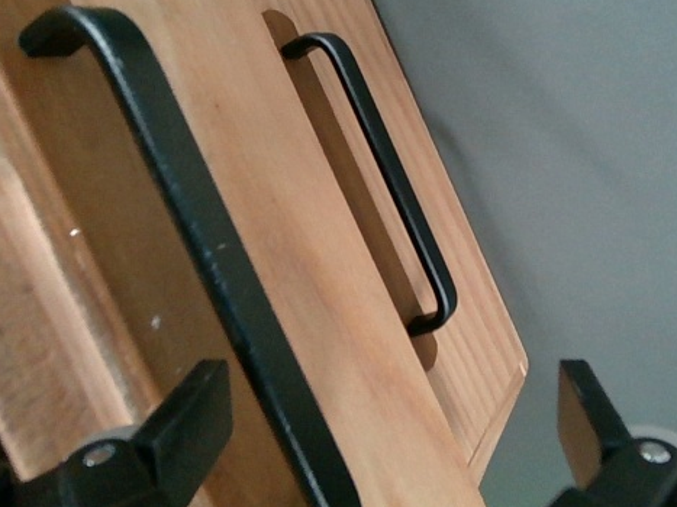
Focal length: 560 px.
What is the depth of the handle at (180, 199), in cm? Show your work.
True span ≈ 13.9 cm
Edges: (61, 8), (341, 456)
Span in pixels = √((341 - 61)² + (456 - 8)²) = 528 px
Distance from the camera = focal length × true span / span in pixels = 560 × 13.9 / 528 = 14.7 cm
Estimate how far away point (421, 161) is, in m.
0.39
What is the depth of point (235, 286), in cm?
14.4
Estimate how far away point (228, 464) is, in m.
0.15
